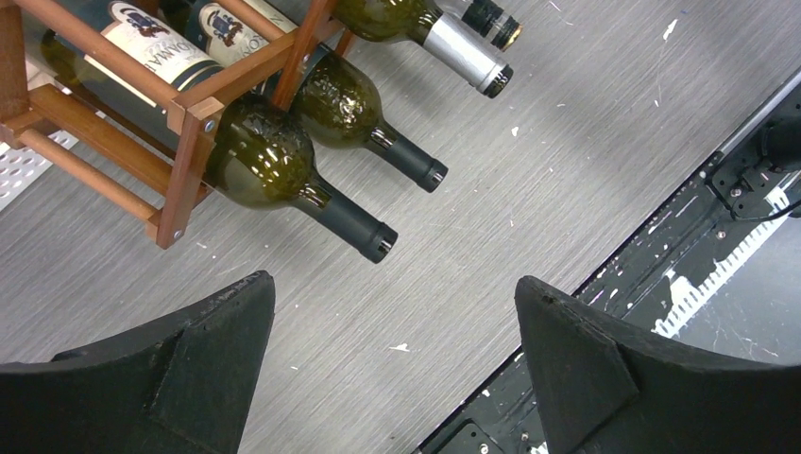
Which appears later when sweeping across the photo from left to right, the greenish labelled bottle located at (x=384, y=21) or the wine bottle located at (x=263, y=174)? the greenish labelled bottle
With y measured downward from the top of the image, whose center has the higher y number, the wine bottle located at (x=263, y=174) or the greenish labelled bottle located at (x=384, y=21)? the wine bottle
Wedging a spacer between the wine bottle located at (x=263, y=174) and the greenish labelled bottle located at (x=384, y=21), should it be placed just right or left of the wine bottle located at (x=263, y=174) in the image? right
